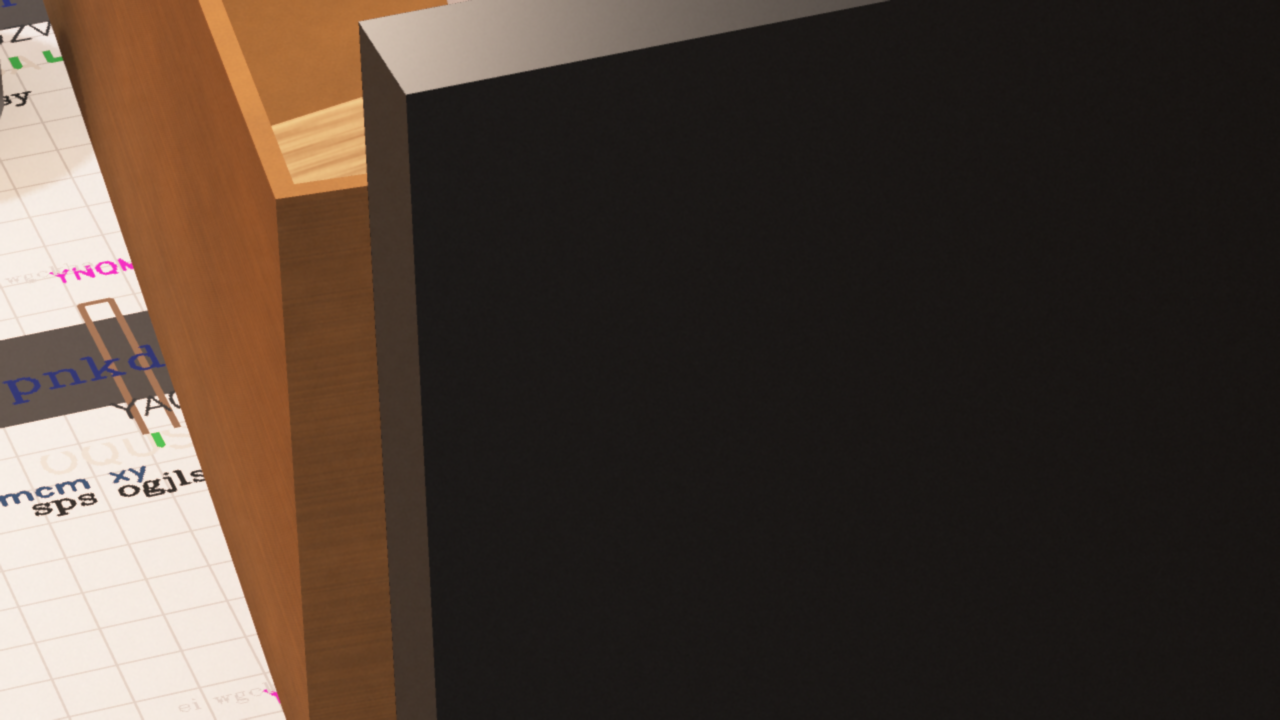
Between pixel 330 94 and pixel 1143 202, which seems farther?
pixel 330 94

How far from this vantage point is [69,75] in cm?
162.7

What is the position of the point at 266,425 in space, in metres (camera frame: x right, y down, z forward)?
(-0.088, 0.015, 1.314)

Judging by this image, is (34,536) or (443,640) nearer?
(443,640)

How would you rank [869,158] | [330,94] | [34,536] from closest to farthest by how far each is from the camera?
[869,158], [34,536], [330,94]

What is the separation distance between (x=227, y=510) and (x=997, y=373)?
2.232ft

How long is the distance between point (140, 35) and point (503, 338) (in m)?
0.734

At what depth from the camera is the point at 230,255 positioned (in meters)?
1.332

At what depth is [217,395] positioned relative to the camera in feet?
4.585

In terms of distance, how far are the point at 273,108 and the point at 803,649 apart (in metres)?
0.858

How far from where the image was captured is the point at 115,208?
1561 millimetres

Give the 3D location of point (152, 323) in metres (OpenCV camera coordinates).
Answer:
(-0.133, -0.010, 1.514)

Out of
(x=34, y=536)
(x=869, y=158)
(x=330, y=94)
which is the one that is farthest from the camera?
(x=330, y=94)

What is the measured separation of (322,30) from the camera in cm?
164.4

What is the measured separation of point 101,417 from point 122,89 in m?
0.091

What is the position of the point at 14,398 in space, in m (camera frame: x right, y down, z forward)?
(-0.167, 0.010, 1.486)

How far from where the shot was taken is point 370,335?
4.153 feet

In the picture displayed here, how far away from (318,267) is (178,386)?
0.760ft

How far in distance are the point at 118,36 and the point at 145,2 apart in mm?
71

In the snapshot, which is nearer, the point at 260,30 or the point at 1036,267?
the point at 1036,267

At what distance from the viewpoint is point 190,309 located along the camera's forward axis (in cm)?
142.6

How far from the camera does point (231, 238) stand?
4.347 ft

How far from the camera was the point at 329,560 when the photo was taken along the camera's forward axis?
1.296 m
